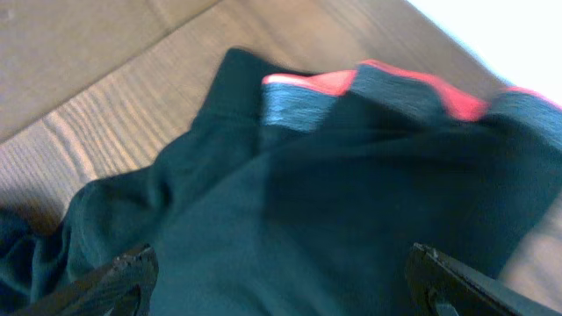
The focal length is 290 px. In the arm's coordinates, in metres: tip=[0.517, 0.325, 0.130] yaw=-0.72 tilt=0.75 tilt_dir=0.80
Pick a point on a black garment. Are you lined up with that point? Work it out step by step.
Black garment: at (282, 213)
Going straight down, the gripper lands at: (274, 251)
Error right in the picture ≈ 0.005 m
Error up in the picture ≈ 0.027 m
Picture right, in the arm's axes = (cos(yaw), sin(yaw)) = (cos(-0.72), sin(-0.72)) = (0.752, -0.659)
Picture up, in the arm's axes = (-sin(yaw), cos(yaw)) = (0.659, 0.752)
Move = error right × picture right + error up × picture up = 0.005 × (0.752, -0.659) + 0.027 × (0.659, 0.752) = (0.022, 0.017) m
Target = tip + move = (0.517, 0.325) + (0.022, 0.017) = (0.539, 0.342) m
Length of the move = √(0.022² + 0.017²) = 0.028 m
Lined up (within 0.02 m)? 0.028 ≥ 0.02, so no
